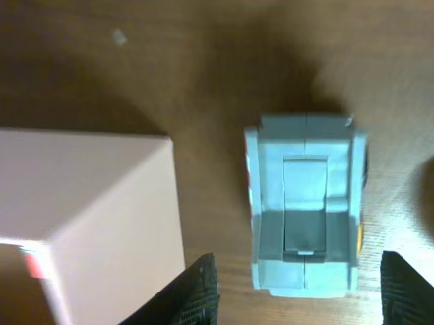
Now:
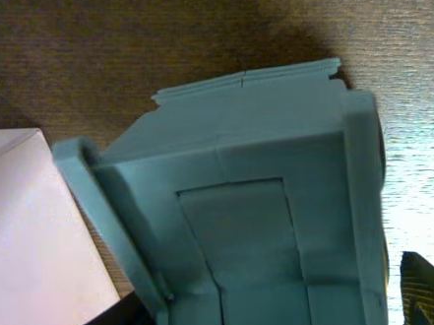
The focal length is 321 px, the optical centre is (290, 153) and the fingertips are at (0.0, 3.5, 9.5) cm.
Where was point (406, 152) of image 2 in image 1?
[385, 174]
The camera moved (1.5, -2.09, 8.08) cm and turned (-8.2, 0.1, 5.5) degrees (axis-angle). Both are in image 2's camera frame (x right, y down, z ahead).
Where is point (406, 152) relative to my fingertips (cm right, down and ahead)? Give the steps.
Same point in image 1: (385, 174)
Lens distortion: small
Corrected for the turn = (385, 174) rotated by (8.2, -0.1, -5.5) degrees = (384, 119)
Disparity in y = 119 − 152 = -33 px
Pixels from centre = 119 − 153 = -34 px
Depth = (focal length × move down − pixels from centre × move ahead) / disparity = (321 × (-2.09) − (-34) × 8.08) / (-33) = (-670.89 − (-274.72)) / (-33) = -396.17 / (-33) = 12.0 cm
Right of the camera = (x − centre x) × depth / focal length = (406 − 290) × 12.0 / 321 = 4.3 cm
Down from the camera = (y − centre y) × depth / focal length = (152 − 153) × 12.0 / 321 = 0.0 cm
From the fingertips = (right, down, depth) − fingertips = (4.3, 0.0, 12.0) − (0.0, 3.5, 9.5) = (4.3, -3.5, 2.5) cm
Would closing now pinch that exact spot? no
